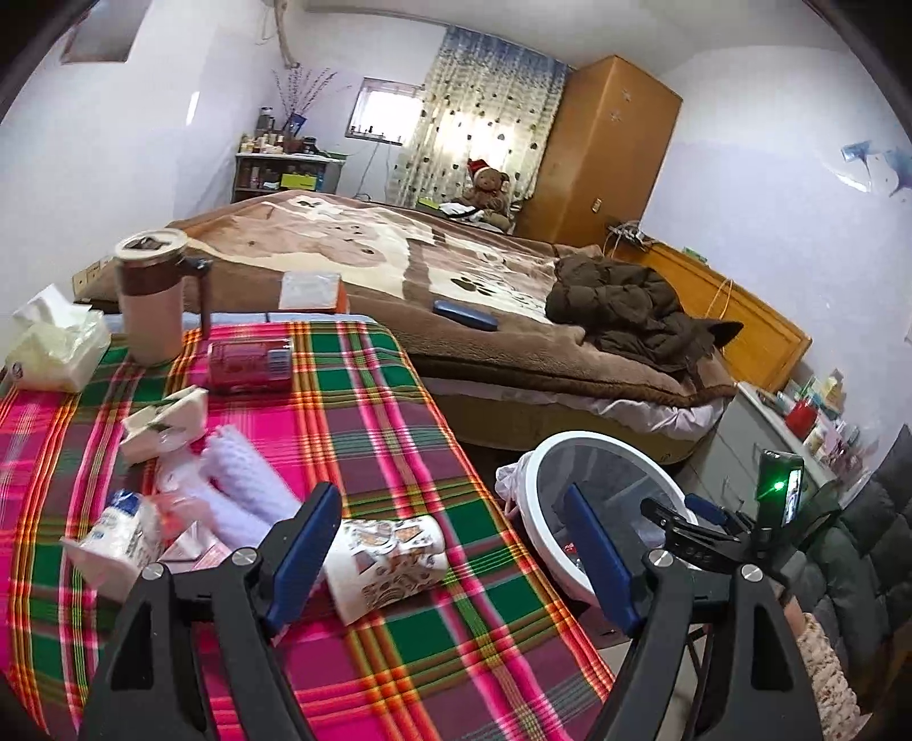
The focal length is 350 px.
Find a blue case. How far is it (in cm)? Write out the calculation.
Location: (465, 314)
Opposite edges: (432, 302), (498, 328)
Size in pixels = sqrt((498 - 432)^2 + (328 - 302)^2) = 71 px
Real size ≈ 15.6 cm
Depth = focal length * real size / size in pixels = 350 * 15.6 / 71 = 76.9 cm
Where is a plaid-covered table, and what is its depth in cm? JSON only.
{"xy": [354, 411], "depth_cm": 33.5}
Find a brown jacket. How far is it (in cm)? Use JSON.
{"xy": [622, 308], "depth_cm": 86.5}
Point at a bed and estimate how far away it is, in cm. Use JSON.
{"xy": [434, 268], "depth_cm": 100.6}
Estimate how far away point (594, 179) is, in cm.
165.8
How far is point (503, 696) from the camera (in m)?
0.160
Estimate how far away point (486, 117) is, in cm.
197.4
